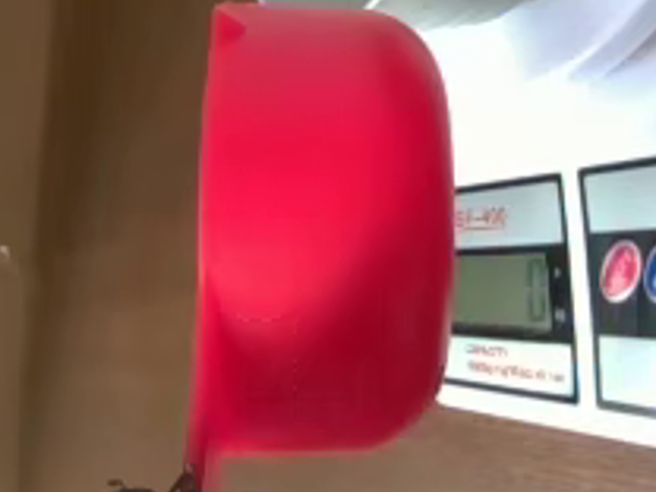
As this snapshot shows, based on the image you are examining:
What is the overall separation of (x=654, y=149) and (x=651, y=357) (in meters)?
0.045

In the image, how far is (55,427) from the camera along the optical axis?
831mm

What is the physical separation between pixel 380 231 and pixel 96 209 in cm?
68.7

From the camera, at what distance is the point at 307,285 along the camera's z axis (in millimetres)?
105

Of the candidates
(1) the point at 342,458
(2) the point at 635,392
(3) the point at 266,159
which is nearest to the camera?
(3) the point at 266,159

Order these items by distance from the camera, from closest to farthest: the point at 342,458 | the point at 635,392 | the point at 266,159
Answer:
the point at 266,159, the point at 635,392, the point at 342,458

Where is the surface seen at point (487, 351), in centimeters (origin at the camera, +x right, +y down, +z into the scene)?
(4.2, 2.8, 28.7)

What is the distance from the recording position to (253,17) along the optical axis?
118 millimetres

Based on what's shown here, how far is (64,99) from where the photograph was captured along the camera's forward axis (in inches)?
36.22

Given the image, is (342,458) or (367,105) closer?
(367,105)

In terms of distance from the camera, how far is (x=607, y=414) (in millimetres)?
247

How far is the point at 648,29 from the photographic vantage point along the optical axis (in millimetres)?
220

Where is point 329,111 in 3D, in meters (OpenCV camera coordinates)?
(0.000, -0.014, 0.110)

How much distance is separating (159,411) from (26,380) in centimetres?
41.6

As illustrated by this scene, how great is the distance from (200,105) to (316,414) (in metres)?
0.476

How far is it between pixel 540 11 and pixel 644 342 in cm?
7.8

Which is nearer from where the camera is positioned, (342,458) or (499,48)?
(499,48)

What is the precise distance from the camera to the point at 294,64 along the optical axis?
0.370 feet

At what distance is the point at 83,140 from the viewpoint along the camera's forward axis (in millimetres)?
836

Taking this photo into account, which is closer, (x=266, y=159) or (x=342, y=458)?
(x=266, y=159)

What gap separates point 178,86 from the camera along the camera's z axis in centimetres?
61.2

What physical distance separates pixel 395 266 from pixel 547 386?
0.168 meters

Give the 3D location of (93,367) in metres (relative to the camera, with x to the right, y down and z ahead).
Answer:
(-0.172, 0.088, 0.739)
